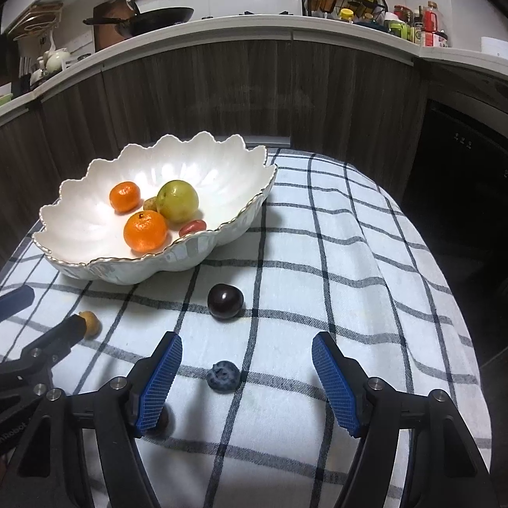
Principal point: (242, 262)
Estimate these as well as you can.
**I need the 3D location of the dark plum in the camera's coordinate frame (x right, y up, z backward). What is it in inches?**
[-0.7, -0.9, -7.0]

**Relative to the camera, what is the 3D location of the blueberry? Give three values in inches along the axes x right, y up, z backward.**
[-0.6, -2.7, -5.6]

